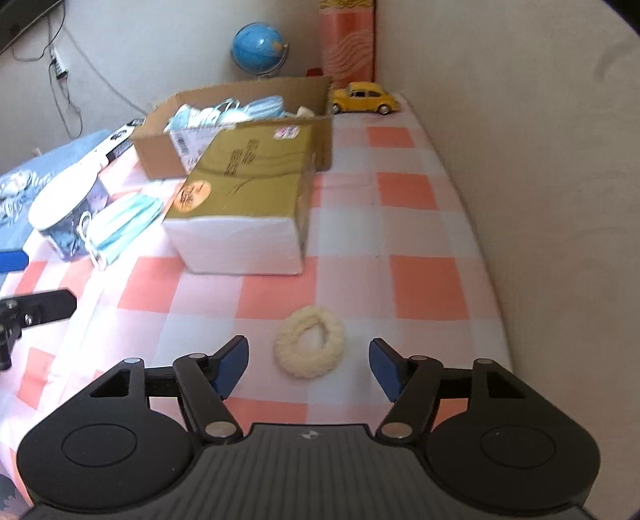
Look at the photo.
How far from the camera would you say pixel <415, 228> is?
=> Looks like 244 mm.
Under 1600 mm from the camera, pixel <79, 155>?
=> yes
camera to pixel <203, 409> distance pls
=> Around 63 mm.
